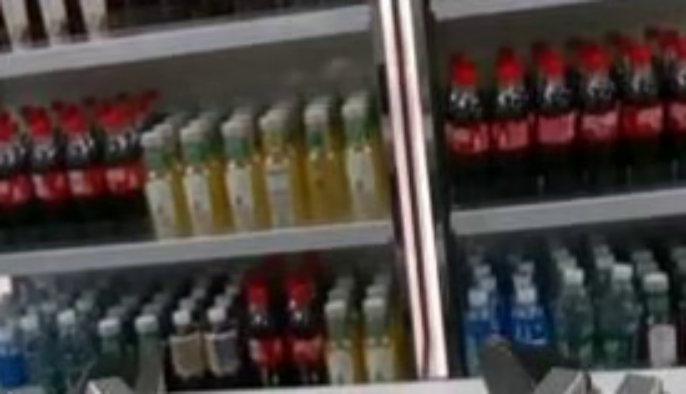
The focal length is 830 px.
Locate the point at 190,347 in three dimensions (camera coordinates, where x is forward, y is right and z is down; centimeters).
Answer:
(152.5, -28.3, 28.1)

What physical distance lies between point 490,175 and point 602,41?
38.7cm

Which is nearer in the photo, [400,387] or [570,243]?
[400,387]

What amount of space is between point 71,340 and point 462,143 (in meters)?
0.82

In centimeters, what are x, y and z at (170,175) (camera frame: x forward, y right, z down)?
(149.2, -31.0, -3.7)

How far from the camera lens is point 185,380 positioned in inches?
60.88

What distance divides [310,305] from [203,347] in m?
0.22

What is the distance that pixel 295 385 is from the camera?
5.010 ft

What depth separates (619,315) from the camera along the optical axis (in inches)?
55.40

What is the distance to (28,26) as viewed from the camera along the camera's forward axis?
59.08 inches

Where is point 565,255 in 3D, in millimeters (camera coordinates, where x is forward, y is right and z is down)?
(1522, 408, 109)

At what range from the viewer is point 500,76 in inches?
55.40

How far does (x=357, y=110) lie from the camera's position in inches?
56.80

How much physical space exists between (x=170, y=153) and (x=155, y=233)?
0.15 metres

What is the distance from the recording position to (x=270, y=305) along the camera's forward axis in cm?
151.9

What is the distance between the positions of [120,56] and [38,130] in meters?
0.23

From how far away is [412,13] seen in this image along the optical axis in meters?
1.30

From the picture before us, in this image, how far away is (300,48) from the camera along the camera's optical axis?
67.51 inches

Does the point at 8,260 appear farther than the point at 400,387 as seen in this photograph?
Yes

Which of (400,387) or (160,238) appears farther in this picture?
(160,238)

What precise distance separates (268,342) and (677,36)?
910mm
